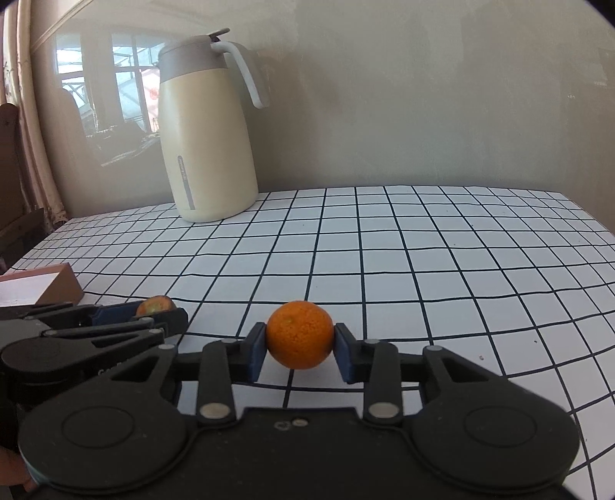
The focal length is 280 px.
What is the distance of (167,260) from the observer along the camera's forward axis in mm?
322

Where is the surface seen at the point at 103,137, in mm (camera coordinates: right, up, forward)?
(-444, 279, 487)

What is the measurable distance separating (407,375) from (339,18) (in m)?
0.488

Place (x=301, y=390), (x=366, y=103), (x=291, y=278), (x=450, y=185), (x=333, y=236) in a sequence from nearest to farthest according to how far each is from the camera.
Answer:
1. (x=301, y=390)
2. (x=291, y=278)
3. (x=333, y=236)
4. (x=366, y=103)
5. (x=450, y=185)

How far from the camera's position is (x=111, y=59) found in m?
0.388

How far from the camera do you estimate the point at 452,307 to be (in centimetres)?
20.3

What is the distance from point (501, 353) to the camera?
0.510ft

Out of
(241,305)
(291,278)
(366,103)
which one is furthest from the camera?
(366,103)

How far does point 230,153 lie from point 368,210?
0.661 feet

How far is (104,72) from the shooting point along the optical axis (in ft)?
1.327

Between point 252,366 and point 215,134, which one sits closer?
point 252,366

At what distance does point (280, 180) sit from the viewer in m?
0.493

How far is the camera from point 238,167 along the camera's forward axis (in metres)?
0.382

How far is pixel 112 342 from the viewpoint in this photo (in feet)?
0.363

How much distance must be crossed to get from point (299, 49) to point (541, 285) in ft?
1.511

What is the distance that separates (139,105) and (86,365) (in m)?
0.559

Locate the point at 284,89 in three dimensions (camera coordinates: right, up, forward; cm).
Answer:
(-2.7, 28.1, 40.9)

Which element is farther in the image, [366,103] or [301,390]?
[366,103]

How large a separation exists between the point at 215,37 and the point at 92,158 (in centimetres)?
44.4

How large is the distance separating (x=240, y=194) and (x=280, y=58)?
23.9cm

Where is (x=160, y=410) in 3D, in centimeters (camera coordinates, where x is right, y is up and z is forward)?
(-3.1, -3.3, 5.2)

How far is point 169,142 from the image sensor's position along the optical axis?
0.346 m

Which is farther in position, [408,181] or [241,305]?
[408,181]
